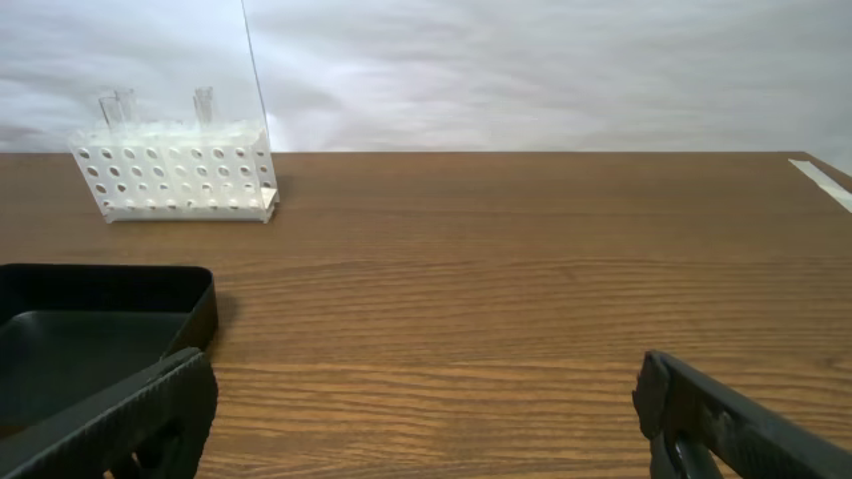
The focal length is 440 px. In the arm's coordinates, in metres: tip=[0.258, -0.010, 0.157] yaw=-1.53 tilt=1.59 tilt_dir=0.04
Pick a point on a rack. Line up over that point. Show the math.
Rack: at (176, 173)
Where the gripper would land: below the picture
Error right in the picture ≈ -0.271 m
Error up in the picture ≈ 0.321 m
Picture right, in the arm's axes = (cos(yaw), sin(yaw)) = (cos(-1.53), sin(-1.53)) = (0.041, -0.999)
Picture up, in the arm's axes = (-sin(yaw), cos(yaw)) = (0.999, 0.041)
Move = error right × picture right + error up × picture up = -0.271 × (0.041, -0.999) + 0.321 × (0.999, 0.041) = (0.310, 0.284) m
New position = tip + move = (0.258, -0.010) + (0.310, 0.284) = (0.568, 0.274) m
Length of the move = √(0.310² + 0.284²) = 0.420 m
Lined up before moving (within 0.02 m)? 0.420 ≥ 0.02, so no
